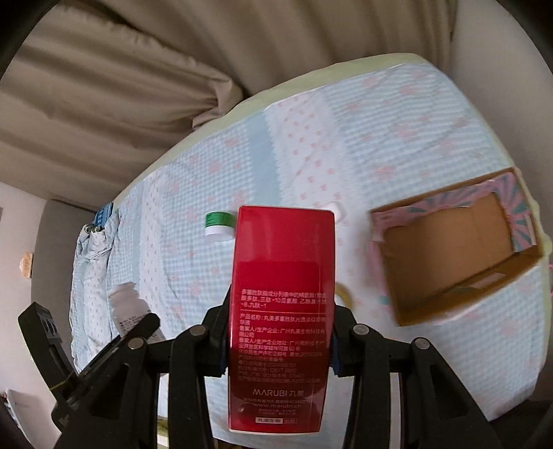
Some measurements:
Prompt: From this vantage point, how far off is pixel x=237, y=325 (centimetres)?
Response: Around 8.2 centimetres.

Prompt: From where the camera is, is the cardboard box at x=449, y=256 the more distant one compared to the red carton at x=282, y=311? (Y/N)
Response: Y.

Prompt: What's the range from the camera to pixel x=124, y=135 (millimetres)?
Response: Looks like 691 millimetres.

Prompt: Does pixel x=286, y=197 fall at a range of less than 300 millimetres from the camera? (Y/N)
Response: N.

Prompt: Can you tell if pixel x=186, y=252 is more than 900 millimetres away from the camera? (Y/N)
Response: N.

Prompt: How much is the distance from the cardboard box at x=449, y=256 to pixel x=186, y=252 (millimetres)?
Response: My estimate is 637 millimetres.

